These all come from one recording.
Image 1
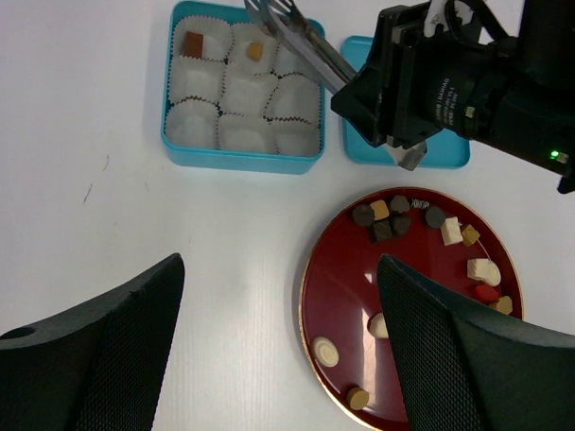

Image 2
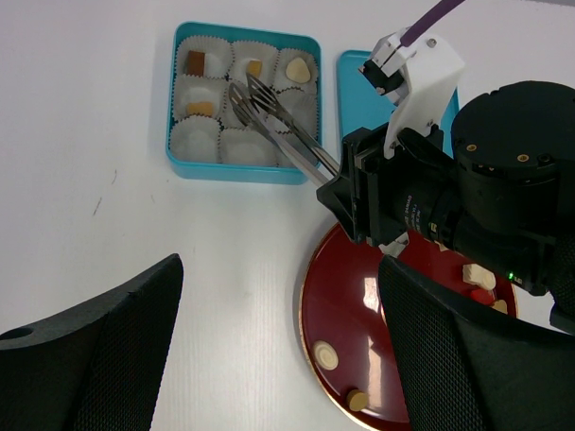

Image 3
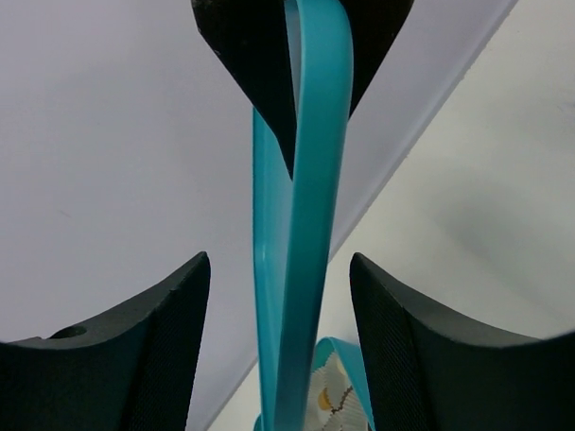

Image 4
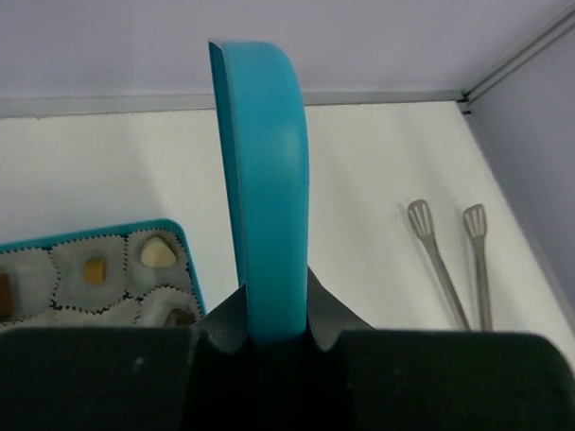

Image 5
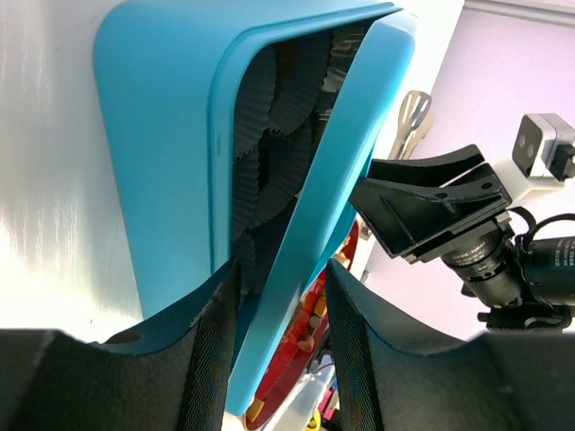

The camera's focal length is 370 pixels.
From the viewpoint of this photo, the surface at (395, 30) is 11 centimeters away.
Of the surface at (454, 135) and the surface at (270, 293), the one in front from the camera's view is the surface at (270, 293).
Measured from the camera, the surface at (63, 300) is 16 centimeters away.
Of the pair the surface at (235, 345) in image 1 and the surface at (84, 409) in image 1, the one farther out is the surface at (235, 345) in image 1.
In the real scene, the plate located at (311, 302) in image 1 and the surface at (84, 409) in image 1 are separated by 38 centimeters, point to point.
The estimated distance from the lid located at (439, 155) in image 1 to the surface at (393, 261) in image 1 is 44 centimeters.
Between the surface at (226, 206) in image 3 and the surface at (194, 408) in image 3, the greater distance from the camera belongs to the surface at (194, 408) in image 3.
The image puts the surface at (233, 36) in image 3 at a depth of 10 centimeters.
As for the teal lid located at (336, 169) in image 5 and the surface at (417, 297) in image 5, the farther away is the surface at (417, 297) in image 5.
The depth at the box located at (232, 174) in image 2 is 45 centimeters.
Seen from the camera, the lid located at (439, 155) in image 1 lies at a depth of 52 centimeters.
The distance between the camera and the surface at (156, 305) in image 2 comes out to 12 centimeters.
